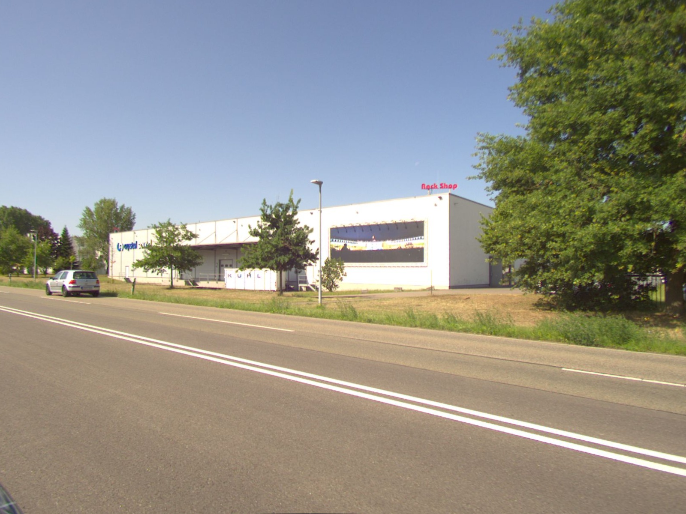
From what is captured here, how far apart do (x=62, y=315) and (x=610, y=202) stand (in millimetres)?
16830

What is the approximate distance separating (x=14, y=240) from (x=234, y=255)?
41.1m

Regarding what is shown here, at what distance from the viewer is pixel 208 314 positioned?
1425 cm

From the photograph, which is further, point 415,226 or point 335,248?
point 335,248

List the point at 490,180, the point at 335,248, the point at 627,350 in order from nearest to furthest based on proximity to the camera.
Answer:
the point at 627,350
the point at 490,180
the point at 335,248

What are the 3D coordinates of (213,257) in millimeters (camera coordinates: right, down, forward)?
(-18865, 73, 61100)

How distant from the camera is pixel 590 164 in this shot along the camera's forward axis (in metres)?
14.4

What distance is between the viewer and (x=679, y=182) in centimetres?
1252

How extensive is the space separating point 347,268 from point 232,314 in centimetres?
3157

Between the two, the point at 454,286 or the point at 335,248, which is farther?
the point at 335,248

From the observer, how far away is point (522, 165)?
15824 mm

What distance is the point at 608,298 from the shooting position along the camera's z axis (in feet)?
61.2

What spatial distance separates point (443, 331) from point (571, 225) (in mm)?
5384

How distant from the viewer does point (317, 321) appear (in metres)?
12.9

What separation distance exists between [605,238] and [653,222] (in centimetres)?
164

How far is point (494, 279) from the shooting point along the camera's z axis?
4764 cm

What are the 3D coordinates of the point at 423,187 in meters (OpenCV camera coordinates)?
(7.55, -6.39, 41.27)

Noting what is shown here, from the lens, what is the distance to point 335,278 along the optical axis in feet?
136

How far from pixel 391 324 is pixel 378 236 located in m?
31.9

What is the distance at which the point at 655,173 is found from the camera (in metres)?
13.3

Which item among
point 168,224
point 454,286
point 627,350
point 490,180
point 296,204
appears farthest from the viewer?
point 454,286

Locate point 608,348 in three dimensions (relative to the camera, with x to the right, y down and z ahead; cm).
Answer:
(537, 181, 915)

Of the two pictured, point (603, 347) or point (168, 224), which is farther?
point (168, 224)
